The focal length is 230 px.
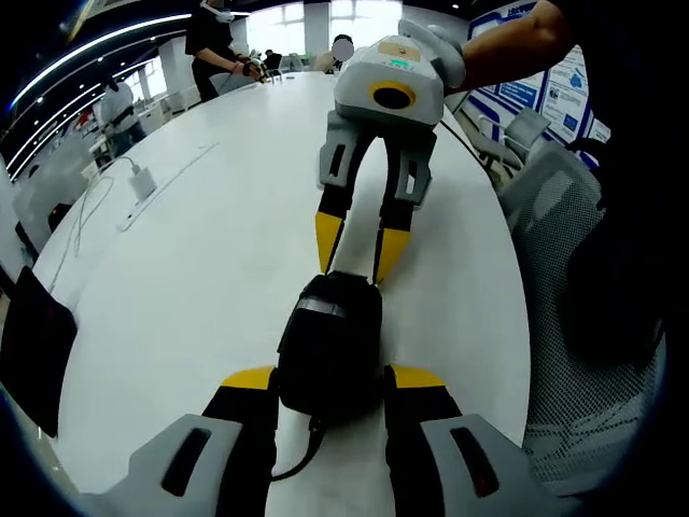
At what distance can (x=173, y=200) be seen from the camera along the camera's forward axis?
296 mm

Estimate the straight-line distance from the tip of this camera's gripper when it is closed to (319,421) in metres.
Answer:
0.062

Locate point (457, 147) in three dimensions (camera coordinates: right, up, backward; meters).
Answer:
(0.278, 0.273, -0.433)

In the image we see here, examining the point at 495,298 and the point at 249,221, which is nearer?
the point at 495,298

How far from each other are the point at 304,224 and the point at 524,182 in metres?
0.361

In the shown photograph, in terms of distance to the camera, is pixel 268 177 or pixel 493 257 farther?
pixel 268 177

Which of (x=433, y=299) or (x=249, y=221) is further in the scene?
(x=249, y=221)

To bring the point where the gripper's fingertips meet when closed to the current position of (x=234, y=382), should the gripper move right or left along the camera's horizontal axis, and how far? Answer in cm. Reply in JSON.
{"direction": "left", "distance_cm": 4.3}

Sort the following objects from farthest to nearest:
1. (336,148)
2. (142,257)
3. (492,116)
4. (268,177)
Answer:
(492,116), (268,177), (142,257), (336,148)

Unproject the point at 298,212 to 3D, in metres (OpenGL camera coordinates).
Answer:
(-0.049, 0.061, -0.270)

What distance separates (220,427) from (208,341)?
0.158 m

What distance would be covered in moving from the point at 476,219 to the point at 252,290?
0.982ft

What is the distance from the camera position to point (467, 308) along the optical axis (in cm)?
19.8

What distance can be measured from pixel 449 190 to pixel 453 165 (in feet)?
0.338

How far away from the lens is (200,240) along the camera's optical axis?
0.242 m

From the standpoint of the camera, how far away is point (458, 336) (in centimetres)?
18.2

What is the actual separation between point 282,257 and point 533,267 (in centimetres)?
34.2

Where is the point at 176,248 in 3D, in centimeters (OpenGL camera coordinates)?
(-20.6, 1.9, -23.5)

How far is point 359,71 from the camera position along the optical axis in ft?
0.312

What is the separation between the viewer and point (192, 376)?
5.94 inches

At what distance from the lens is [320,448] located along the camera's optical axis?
125 mm

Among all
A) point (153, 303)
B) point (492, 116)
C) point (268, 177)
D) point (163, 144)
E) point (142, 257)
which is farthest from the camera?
point (492, 116)

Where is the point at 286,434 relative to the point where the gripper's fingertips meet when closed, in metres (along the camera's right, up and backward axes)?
(-0.042, -0.069, -0.015)

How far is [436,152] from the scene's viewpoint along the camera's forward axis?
0.398 m

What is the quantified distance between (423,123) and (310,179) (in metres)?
0.215

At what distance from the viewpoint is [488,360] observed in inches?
6.53

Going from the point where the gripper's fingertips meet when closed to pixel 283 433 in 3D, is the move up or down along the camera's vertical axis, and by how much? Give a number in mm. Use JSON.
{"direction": "down", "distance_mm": 68}
